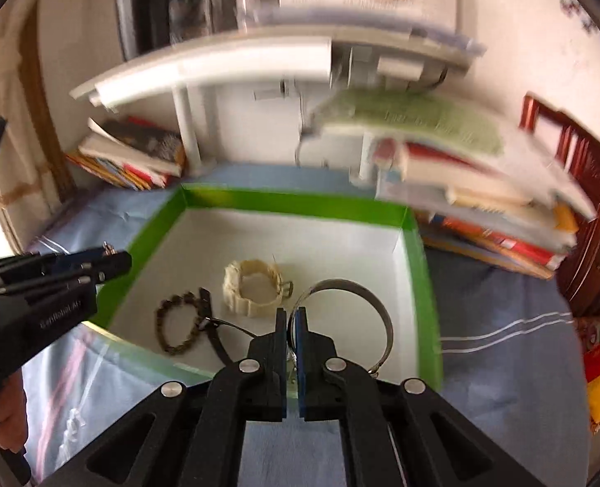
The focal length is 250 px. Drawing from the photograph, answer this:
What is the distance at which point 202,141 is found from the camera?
1.673ft

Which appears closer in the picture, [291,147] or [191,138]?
[191,138]

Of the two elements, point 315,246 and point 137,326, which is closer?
point 137,326

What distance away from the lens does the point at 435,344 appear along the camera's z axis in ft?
0.463

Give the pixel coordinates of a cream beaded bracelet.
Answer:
(252,286)

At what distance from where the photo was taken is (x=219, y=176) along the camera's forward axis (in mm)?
474

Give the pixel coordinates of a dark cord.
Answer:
[216, 341]

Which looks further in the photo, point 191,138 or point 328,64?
point 191,138

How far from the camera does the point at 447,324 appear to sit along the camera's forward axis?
22.2 cm

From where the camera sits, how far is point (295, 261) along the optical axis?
0.289 meters

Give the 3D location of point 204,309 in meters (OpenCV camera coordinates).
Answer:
(-0.093, 0.064, 0.231)

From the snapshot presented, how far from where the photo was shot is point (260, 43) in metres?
0.142

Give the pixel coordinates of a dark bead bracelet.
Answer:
(176, 325)

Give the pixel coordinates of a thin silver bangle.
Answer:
[361,301]

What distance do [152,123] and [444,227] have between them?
2.053 ft

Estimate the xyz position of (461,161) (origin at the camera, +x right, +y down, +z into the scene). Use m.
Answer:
(0.159, -0.081, 0.204)

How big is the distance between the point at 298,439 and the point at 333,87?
50.1cm

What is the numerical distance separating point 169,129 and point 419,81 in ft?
1.706

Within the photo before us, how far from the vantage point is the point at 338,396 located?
0.217 ft

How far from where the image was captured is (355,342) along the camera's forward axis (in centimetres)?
21.9

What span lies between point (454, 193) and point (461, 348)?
0.157 metres
